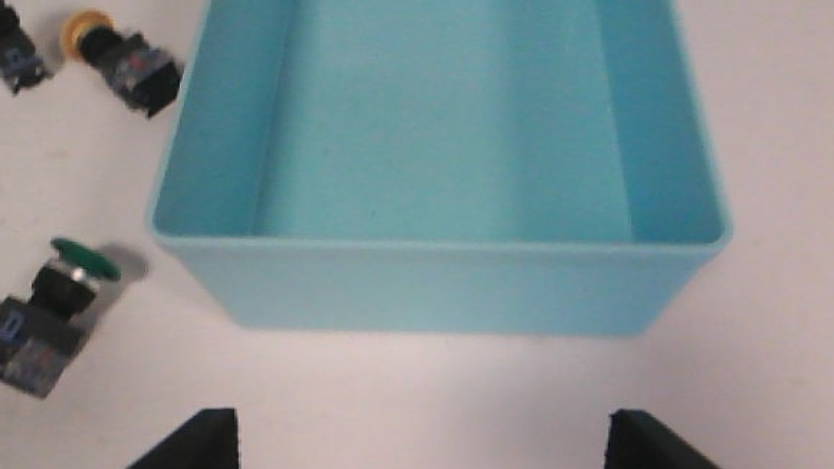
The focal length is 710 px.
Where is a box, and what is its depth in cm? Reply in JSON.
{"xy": [417, 144], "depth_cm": 43.2}
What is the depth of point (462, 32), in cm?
47.9
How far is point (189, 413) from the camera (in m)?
0.355
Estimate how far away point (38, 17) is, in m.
0.498
